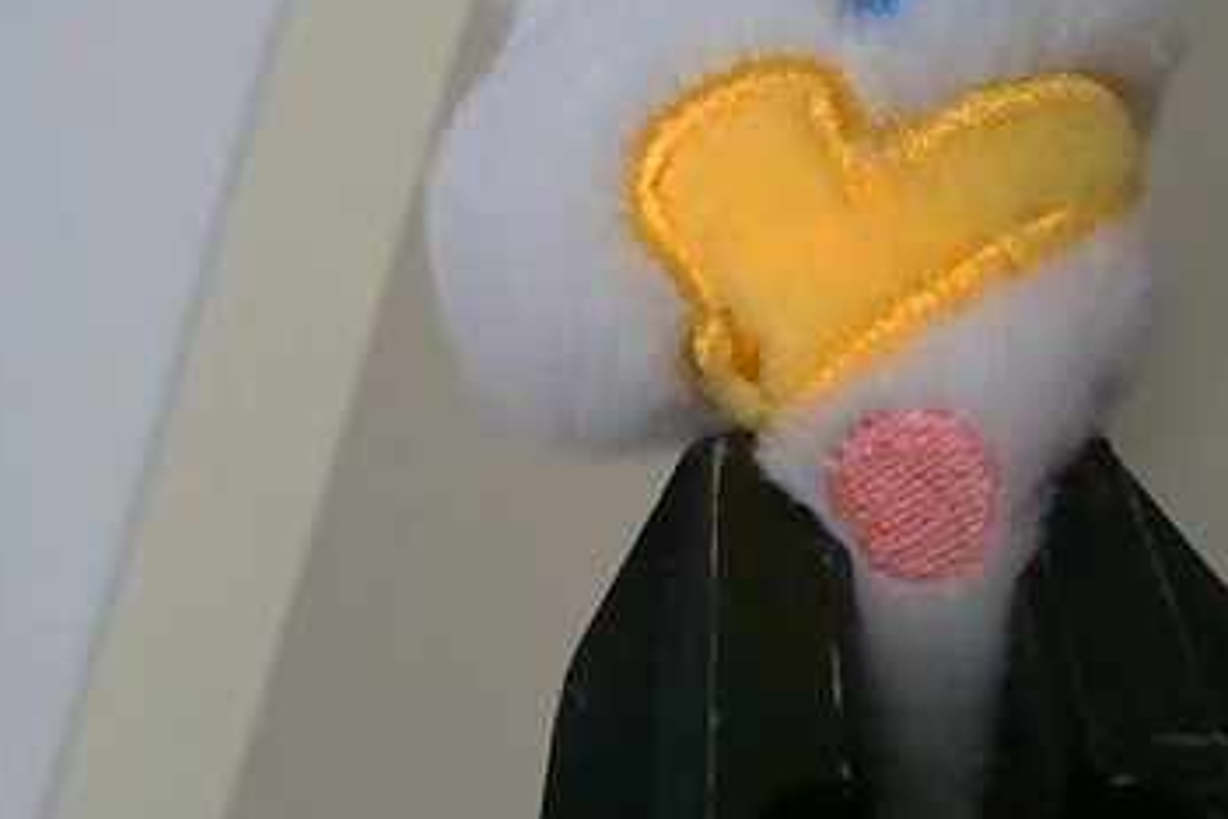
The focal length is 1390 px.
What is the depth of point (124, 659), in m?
0.44
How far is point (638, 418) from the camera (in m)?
0.08
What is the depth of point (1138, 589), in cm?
6.8
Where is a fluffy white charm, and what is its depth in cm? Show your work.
Position in the image: (816, 124)
Endpoints: (435, 168), (1114, 401)
Span in the image = sqrt((1114 - 435)^2 + (401 - 168)^2) = 718 px
Real span ≈ 4.2 cm
Depth = focal length * real span / span in the image = 1390 * 4.2 / 718 = 8.1 cm
